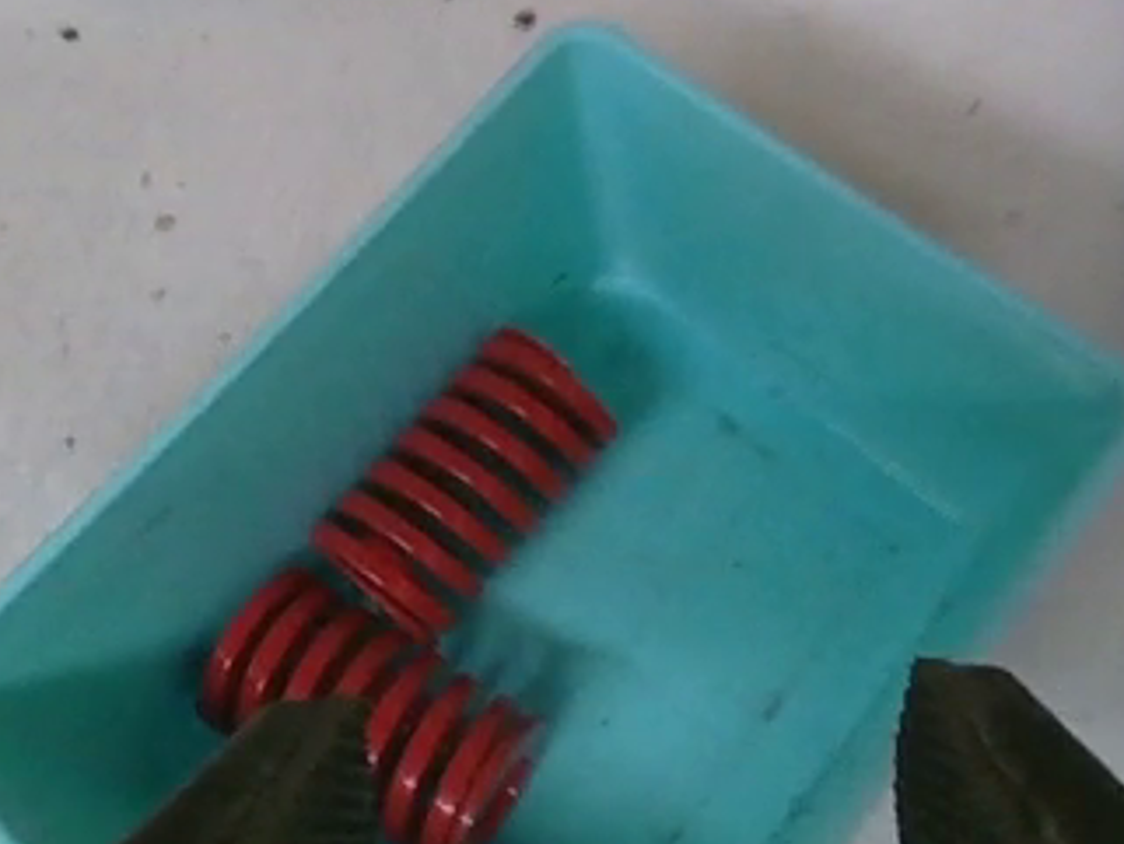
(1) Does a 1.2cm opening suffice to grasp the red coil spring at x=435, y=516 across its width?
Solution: Nope
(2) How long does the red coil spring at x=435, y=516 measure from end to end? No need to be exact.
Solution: Roughly 5cm.
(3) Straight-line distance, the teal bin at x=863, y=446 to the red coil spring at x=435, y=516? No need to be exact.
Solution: It's about 8cm.
